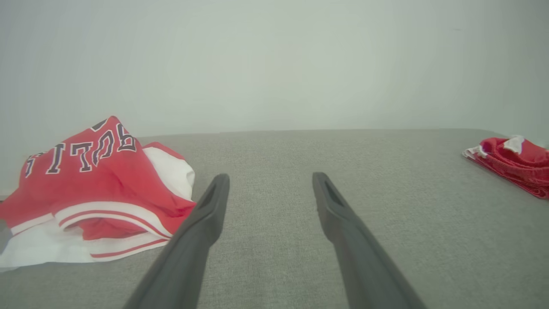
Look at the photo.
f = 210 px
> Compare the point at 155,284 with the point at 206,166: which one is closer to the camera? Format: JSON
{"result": "point at 155,284"}
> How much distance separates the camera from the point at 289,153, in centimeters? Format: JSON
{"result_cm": 37.3}
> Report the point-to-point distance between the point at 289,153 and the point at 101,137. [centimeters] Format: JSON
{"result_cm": 28.0}
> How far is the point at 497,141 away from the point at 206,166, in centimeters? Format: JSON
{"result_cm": 51.3}
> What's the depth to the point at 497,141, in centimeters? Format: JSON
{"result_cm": 36.0}
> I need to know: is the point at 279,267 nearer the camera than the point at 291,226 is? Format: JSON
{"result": true}
